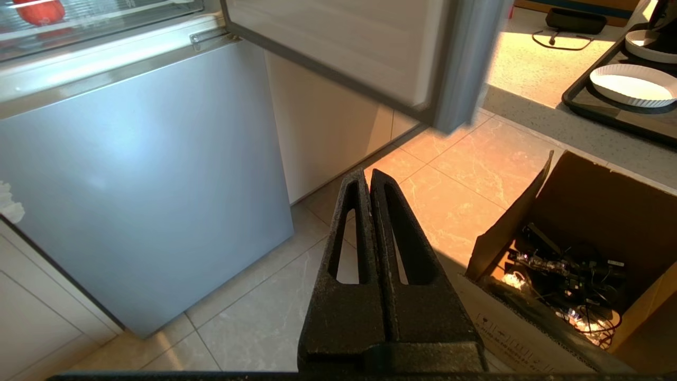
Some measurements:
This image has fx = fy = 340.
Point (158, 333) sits 111.3 cm from the camera.
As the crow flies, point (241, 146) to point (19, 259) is 57.0 cm.
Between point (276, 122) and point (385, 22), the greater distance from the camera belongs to point (276, 122).
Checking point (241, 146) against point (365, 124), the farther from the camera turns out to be point (365, 124).
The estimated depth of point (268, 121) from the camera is 97.2 cm.
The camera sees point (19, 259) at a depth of 78.8 cm.
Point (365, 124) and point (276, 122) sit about 45.7 cm from each other.
